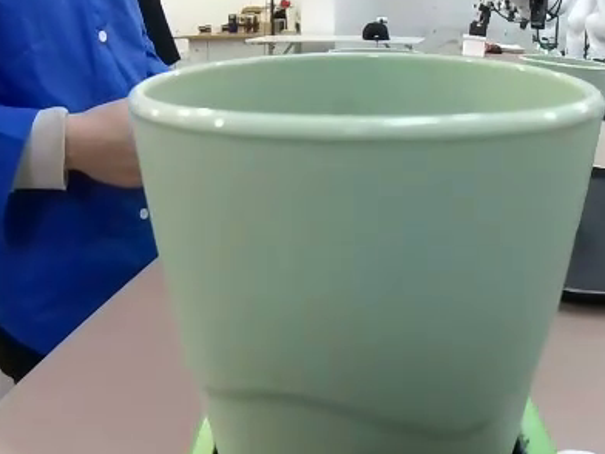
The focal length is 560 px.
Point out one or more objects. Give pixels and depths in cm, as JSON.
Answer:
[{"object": "cup", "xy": [365, 284], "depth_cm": 6.3}]

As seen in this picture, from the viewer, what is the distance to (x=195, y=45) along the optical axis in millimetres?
4246

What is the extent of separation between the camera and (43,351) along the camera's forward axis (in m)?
0.586

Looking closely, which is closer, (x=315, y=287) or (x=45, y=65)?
(x=315, y=287)

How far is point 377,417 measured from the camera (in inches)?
2.86

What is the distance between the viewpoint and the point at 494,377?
7.5 centimetres

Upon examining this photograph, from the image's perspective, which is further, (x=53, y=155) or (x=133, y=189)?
(x=133, y=189)

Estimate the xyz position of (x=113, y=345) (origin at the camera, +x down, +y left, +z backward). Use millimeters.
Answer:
(75, 123, -341)

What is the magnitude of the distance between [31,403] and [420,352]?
29.2cm

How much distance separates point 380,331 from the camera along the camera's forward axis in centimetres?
6.6

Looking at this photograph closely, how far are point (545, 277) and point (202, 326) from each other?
0.048 metres

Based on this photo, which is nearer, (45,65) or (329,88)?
(329,88)

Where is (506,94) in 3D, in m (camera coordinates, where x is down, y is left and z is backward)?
(-0.026, -0.039, -0.100)

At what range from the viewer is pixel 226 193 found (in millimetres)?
62

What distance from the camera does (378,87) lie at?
0.390 ft

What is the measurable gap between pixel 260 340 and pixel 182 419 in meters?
0.234

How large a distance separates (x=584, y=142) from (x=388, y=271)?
30mm

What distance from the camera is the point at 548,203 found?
0.208 ft
